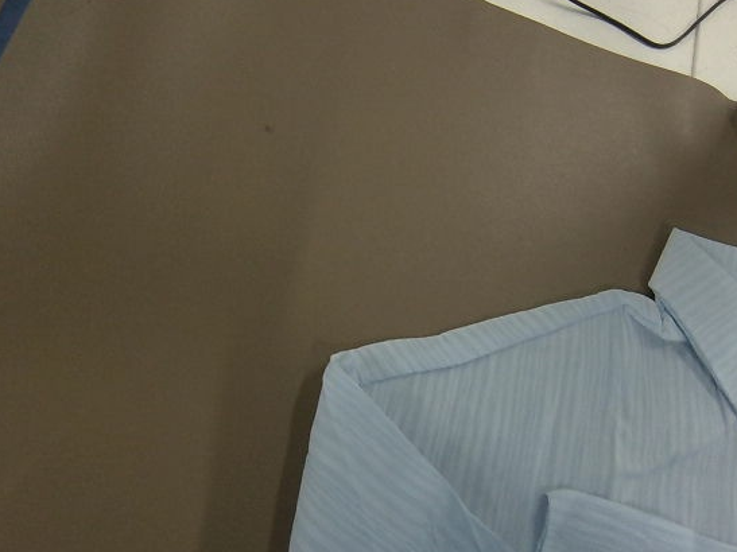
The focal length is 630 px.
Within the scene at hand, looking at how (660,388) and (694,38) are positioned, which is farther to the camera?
(694,38)

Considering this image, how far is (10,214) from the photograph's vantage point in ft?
0.840

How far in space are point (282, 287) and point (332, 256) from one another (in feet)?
0.087

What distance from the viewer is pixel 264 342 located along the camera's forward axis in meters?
0.263

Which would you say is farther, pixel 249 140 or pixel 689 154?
pixel 689 154

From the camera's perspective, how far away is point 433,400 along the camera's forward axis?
0.891 ft

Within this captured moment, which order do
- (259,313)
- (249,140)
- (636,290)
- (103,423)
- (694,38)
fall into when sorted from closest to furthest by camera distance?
(103,423) → (259,313) → (249,140) → (636,290) → (694,38)

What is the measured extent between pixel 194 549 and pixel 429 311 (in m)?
0.136

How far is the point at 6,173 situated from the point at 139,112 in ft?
0.195

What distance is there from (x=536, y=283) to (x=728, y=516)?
0.457 feet

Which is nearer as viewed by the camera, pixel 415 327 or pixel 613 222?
pixel 415 327

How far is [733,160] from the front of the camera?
346mm

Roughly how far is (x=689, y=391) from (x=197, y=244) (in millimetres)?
241

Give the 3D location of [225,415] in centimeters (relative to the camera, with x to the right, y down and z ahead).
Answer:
(-5.7, 5.6, 25.2)

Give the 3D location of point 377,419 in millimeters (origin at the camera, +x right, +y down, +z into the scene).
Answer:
(4, 60, 263)

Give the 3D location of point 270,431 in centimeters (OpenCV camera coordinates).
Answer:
(-4.0, 6.3, 25.4)

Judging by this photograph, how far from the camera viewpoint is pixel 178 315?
10.19 inches

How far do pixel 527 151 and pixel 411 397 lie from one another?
0.141 m

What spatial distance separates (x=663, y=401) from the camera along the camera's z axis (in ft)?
0.966

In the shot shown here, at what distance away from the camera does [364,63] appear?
0.312 metres

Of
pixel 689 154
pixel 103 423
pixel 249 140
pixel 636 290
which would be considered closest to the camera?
pixel 103 423

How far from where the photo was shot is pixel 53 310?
0.249 m

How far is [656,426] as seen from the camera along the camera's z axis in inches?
11.40
